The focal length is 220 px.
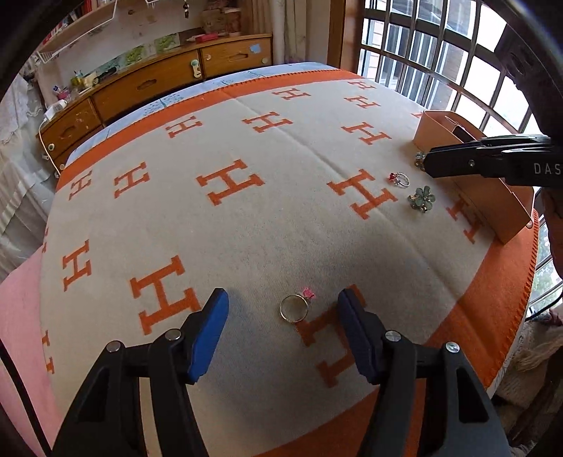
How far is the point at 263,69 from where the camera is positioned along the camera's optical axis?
0.397 meters

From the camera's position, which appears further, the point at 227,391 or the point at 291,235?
the point at 291,235

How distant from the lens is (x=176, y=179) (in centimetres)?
18.3

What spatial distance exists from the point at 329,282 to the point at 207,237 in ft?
0.292

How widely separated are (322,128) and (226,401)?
26.7 cm

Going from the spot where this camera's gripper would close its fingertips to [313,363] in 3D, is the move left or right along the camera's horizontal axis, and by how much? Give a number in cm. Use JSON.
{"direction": "right", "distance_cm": 1.9}

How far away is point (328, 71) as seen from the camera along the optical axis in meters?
0.380

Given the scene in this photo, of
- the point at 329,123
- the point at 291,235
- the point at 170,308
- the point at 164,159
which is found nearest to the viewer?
the point at 170,308

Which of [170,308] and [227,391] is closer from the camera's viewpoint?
[227,391]

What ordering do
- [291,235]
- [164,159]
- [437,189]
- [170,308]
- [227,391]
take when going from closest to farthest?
[227,391] → [170,308] → [291,235] → [437,189] → [164,159]

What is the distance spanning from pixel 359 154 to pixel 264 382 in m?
0.213

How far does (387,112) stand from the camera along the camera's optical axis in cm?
26.4

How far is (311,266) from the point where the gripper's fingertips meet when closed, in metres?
0.027

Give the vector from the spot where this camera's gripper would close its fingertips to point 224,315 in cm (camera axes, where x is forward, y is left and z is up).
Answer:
(-1.8, 3.1, -0.8)

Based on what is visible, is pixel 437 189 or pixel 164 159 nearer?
pixel 437 189

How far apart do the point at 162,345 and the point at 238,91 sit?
0.375 metres

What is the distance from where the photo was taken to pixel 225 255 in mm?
141

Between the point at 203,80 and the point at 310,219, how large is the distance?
3.128 feet

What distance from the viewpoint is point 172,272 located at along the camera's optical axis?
0.439ft

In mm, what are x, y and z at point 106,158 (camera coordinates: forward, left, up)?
(225, 256, 119)

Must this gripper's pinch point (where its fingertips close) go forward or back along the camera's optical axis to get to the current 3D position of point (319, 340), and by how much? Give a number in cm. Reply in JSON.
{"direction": "back", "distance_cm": 1.9}

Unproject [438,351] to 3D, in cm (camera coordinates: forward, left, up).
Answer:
(6.3, -6.6, -4.7)

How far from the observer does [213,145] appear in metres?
0.210

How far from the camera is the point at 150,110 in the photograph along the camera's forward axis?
30.7cm

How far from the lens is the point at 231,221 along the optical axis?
155mm

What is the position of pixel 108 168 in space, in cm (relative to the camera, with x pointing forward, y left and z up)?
(20.8, 22.7, 9.2)

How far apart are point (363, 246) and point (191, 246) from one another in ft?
0.396
